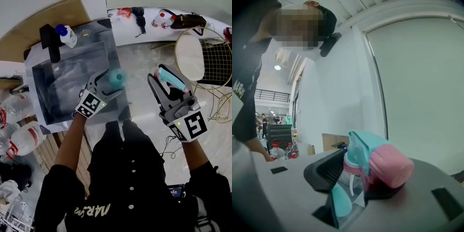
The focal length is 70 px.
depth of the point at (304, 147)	111.2 cm
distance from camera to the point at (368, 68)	45.7 cm
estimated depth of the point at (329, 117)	77.2 cm
